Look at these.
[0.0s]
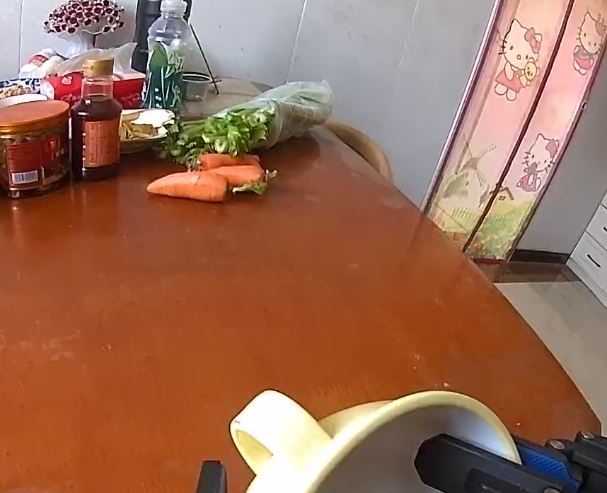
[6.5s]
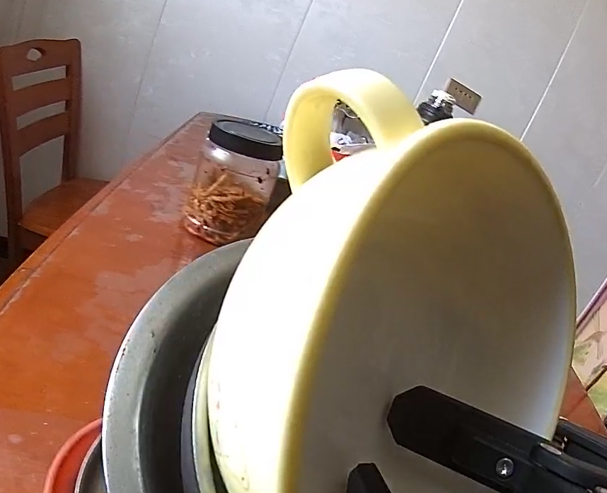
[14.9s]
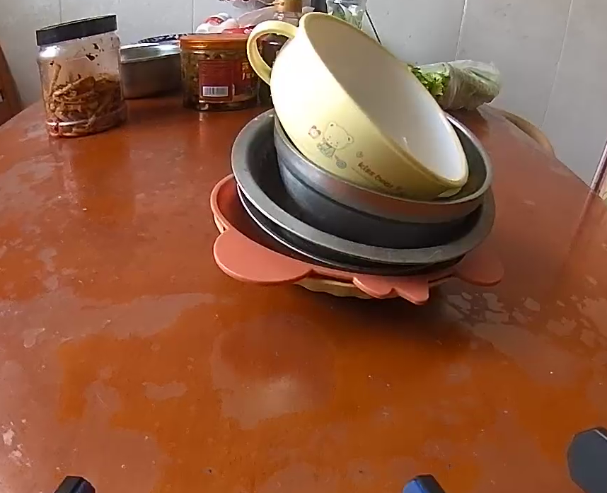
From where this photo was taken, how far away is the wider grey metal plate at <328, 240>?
19.1 centimetres.
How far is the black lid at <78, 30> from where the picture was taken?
38.1 centimetres.
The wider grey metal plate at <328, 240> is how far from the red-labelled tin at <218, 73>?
38.7 centimetres.
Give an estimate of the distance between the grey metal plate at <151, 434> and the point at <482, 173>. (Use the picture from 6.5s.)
9.9 centimetres.
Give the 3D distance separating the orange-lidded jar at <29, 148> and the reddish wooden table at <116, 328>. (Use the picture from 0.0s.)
26.3 centimetres.
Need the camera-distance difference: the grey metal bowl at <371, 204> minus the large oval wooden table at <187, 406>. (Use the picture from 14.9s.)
2.7 centimetres.
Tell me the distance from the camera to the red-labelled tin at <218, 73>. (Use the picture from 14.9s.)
49.7 centimetres.
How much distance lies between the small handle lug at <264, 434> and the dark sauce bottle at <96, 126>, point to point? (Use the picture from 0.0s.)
45.8 centimetres.
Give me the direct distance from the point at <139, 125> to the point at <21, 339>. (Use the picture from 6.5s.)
112.8 centimetres.
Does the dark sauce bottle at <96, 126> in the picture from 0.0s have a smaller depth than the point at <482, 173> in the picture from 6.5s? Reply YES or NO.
NO.
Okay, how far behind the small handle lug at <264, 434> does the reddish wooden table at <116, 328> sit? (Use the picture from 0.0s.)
20.1 centimetres.
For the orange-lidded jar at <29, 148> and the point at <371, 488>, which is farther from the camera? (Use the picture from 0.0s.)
The orange-lidded jar at <29, 148>.
